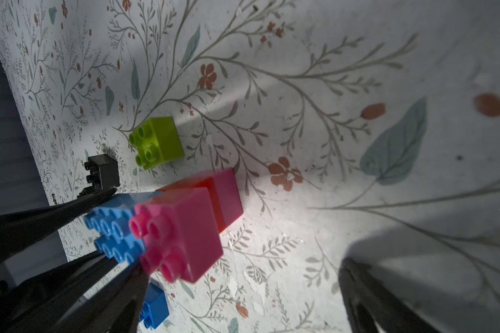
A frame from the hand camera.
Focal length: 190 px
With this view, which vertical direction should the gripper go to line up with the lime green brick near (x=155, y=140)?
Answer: up
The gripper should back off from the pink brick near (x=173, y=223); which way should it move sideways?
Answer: right
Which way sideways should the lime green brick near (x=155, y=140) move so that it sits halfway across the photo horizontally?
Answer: right
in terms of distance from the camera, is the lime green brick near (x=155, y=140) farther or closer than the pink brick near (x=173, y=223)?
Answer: farther
